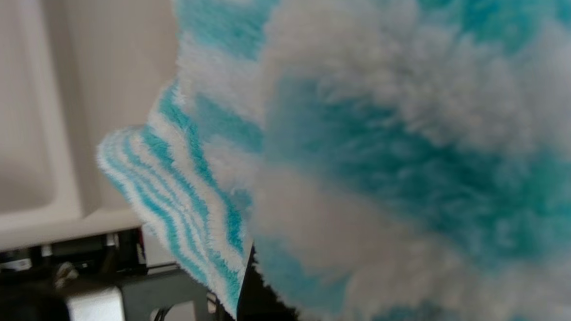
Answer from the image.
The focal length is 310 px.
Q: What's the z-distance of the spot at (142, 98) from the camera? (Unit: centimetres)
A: 31.6cm
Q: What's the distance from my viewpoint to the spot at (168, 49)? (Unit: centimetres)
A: 30.7cm
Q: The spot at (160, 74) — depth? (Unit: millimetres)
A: 312mm
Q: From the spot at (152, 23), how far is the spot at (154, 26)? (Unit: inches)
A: 0.1in
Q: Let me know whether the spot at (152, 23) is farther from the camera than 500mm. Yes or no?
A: no
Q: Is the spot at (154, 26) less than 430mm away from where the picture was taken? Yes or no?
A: yes
